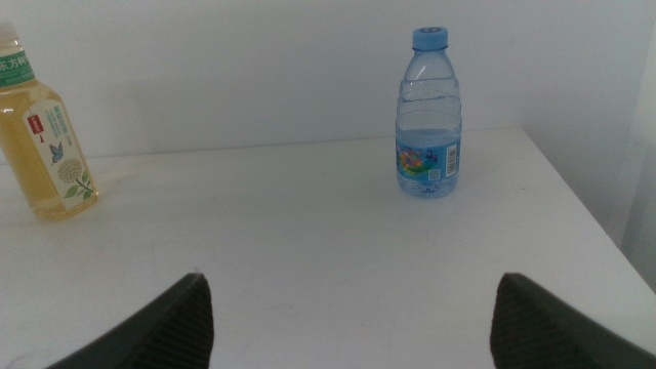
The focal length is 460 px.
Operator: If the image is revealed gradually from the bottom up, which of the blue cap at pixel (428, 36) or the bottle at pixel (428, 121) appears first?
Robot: the bottle
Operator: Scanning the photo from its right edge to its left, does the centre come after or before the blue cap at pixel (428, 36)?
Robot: after
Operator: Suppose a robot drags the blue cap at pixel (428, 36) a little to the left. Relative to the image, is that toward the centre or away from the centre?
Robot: toward the centre
